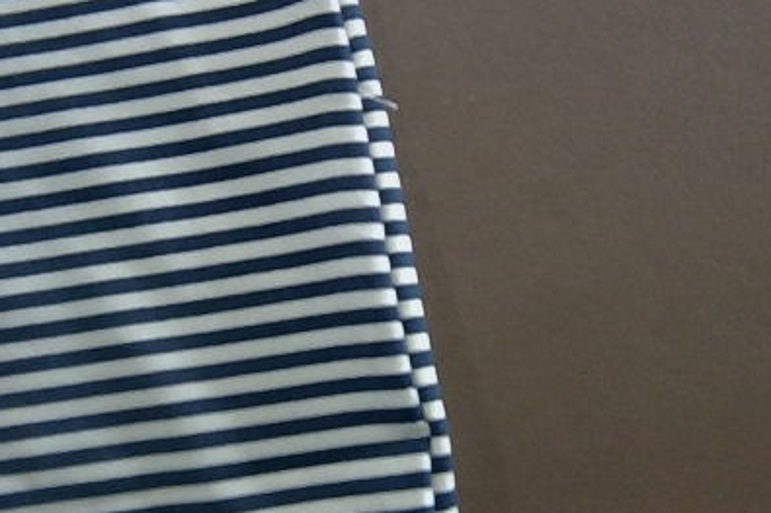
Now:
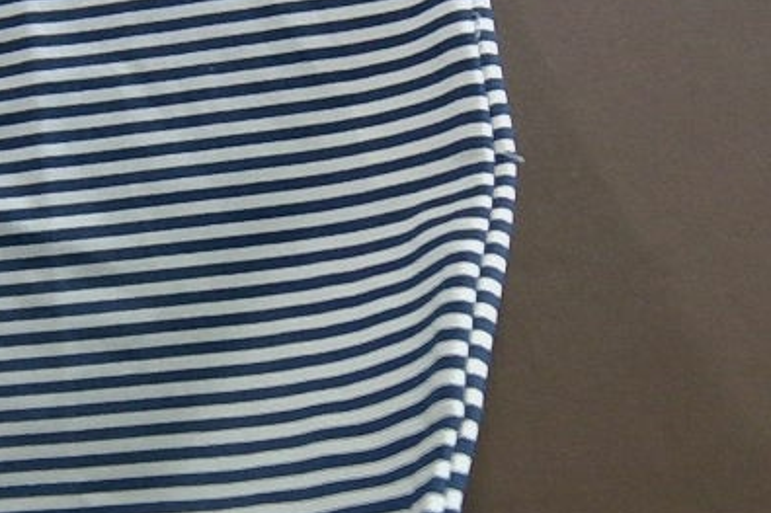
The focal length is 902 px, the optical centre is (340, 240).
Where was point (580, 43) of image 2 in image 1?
out of view
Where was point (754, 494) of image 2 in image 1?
[681, 488]
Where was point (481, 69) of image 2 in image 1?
out of view
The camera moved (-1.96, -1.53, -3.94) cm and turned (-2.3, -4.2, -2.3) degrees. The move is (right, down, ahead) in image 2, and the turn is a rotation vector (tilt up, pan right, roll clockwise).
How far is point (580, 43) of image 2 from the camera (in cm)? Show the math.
Match in image 1: out of view, so can't triangulate
Depth by eye: about 21.8 cm
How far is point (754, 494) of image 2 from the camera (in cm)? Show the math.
Match in image 1: (681, 488)
Lens distortion: small
With the camera's turn undone = (681, 488) rotated by (2.3, 4.2, 2.3) degrees = (745, 471)
Parallax in y = 471 - 494 = -23 px
Pixels from centre = 471 - 240 = 231 px
Depth = (focal length * move down - pixels from centre * move ahead) / parallax = (902 * (-1.53) - 231 * (-3.94)) / (-23) = (-1380.06 - (-910.14)) / (-23) = -469.92 / (-23) = 20.4 cm
